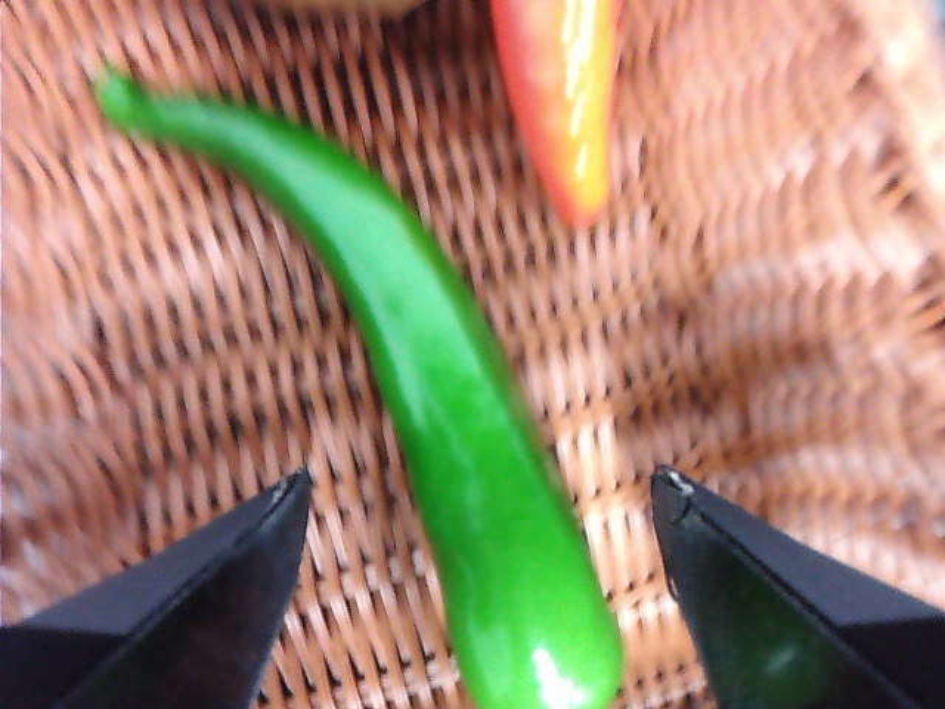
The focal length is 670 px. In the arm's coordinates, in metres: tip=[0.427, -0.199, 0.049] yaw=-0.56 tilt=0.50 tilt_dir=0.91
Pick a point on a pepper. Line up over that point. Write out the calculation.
Pepper: pixel (458, 427)
Going straight down, the gripper lands at: (482, 491)
Gap right in the picture ≈ -0.004 m
Gap up in the picture ≈ 0.013 m
Picture right, in the arm's axes = (cos(yaw), sin(yaw)) = (cos(-0.56), sin(-0.56)) = (0.847, -0.531)
Picture up, in the arm's axes = (-sin(yaw), cos(yaw)) = (0.531, 0.847)
Move = gap right · picture right + gap up · picture up = -0.004 · (0.847, -0.531) + 0.013 · (0.531, 0.847) = (0.004, 0.013) m
Target = tip + move = (0.427, -0.199) + (0.004, 0.013) = (0.431, -0.186) m
Length of the move = √(0.004² + 0.013²) = 0.014 m
Already lined up (within 0.02 m)? 0.014 < 0.02, so yes
